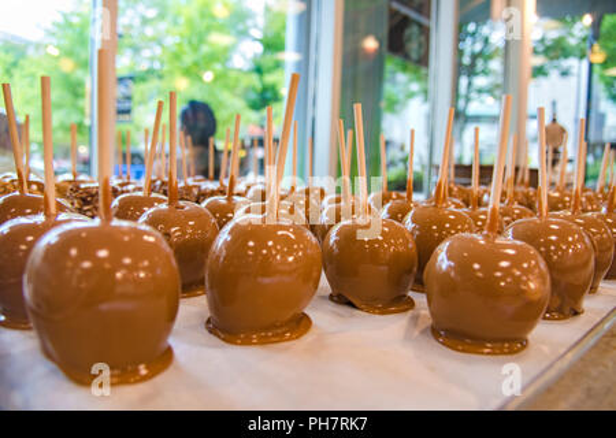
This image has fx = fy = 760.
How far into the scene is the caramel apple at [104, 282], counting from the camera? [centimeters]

Close to 39 cm.

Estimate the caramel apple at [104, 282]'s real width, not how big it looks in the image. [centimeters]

Around 8 cm across.

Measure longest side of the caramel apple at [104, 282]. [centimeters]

Somewhere around 18 cm.

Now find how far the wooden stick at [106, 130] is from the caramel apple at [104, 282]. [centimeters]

The distance is about 8 cm.

